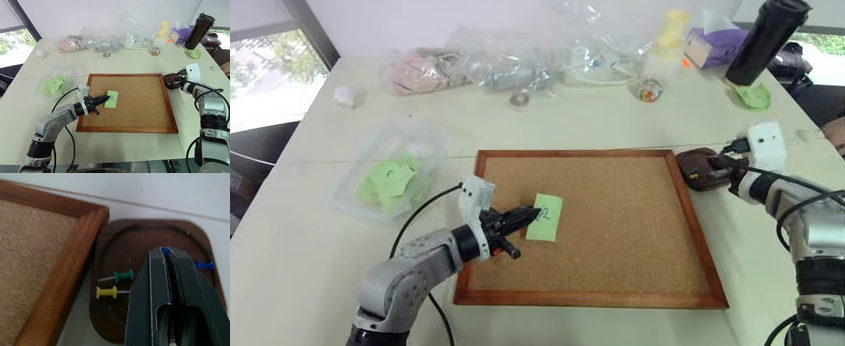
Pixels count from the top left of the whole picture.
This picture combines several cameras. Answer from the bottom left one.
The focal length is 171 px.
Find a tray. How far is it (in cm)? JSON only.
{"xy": [130, 237], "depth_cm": 13.5}
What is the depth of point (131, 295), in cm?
6.1
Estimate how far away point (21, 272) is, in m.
0.11
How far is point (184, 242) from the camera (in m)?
0.14
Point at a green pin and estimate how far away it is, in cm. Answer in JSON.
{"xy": [122, 275], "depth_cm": 11.8}
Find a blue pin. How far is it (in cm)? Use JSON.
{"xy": [204, 264], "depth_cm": 12.5}
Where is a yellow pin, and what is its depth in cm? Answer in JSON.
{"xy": [106, 291], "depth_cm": 11.0}
